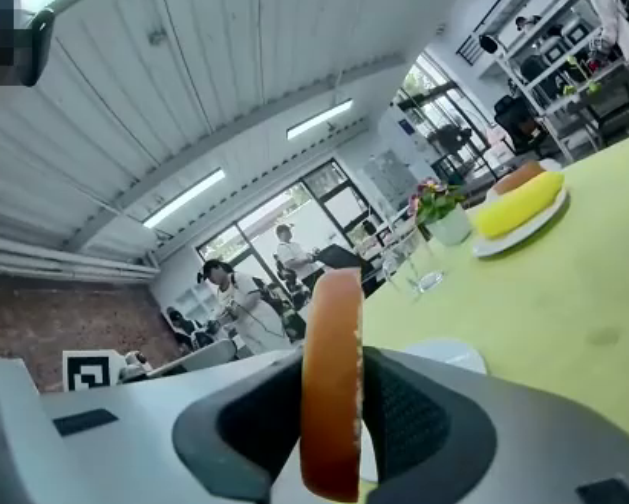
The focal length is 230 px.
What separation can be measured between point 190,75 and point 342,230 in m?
3.305

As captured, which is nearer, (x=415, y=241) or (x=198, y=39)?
(x=415, y=241)

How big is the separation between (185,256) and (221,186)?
1.434 m

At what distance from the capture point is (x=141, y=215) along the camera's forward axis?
2.835 metres

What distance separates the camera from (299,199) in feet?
13.999

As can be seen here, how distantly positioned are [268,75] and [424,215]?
8.652 ft

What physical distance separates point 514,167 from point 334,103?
9.968 feet

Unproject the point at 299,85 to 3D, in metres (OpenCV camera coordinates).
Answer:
(-0.236, -2.145, 2.548)

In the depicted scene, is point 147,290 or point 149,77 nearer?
point 149,77

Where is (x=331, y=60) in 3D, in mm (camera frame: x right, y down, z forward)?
(171, -2456, 2397)

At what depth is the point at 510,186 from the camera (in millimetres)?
1780

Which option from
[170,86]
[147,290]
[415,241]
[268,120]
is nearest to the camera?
[415,241]

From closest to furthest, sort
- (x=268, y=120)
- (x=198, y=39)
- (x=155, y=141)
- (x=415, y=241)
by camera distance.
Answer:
(x=415, y=241), (x=198, y=39), (x=155, y=141), (x=268, y=120)

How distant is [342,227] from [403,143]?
2.311 meters

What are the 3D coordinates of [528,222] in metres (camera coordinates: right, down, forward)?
(0.313, -0.038, 0.255)

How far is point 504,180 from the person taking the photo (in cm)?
187.9

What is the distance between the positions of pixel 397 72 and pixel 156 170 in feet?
13.058

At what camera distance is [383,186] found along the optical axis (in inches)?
165.06

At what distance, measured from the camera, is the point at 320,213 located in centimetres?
425.3

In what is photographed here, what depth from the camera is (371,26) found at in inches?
81.50

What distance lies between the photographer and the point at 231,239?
4.113m

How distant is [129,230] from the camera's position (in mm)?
2890

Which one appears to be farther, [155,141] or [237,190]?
[237,190]
